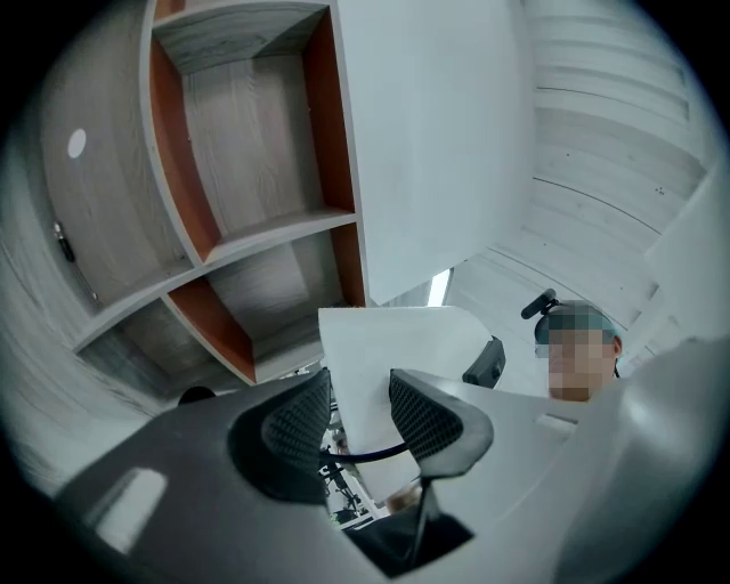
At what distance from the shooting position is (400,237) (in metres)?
0.485

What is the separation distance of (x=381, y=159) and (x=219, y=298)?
1.520 ft

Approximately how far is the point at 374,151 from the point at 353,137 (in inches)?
7.37

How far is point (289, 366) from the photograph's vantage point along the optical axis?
327mm

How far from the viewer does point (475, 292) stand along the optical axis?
2.008m

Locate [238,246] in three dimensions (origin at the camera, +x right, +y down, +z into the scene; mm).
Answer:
(-154, -52, 181)

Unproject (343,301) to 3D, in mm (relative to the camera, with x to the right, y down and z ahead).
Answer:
(-56, 33, 460)

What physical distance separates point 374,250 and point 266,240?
31.2 centimetres

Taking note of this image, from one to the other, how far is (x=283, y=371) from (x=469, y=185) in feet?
2.703

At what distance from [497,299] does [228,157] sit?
2.394m

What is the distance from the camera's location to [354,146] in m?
0.180

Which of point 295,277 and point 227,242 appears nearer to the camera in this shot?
point 227,242

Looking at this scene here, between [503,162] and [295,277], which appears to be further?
[503,162]

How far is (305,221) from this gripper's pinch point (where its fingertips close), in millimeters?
209

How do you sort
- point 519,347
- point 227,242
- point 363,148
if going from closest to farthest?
point 227,242
point 363,148
point 519,347

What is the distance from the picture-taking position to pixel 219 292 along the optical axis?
11.48 inches

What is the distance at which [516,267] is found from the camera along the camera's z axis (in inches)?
56.72

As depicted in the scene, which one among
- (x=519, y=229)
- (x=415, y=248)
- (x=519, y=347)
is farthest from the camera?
(x=519, y=347)

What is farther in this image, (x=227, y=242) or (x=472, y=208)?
(x=472, y=208)

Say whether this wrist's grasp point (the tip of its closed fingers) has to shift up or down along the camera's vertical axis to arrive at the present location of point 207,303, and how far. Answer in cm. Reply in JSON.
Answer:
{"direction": "up", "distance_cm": 2.8}

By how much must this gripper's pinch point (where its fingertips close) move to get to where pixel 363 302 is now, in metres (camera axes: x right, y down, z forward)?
(-0.011, -0.027, 0.236)

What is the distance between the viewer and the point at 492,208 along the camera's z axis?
69.1 centimetres

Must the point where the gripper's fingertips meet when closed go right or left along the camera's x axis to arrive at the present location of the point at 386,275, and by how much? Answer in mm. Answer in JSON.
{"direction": "right", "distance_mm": 58}

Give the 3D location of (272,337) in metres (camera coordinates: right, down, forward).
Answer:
(-0.228, 0.117, 0.387)

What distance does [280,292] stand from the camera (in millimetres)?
367

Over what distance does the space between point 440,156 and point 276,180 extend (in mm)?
453

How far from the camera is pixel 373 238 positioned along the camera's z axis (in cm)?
44.0
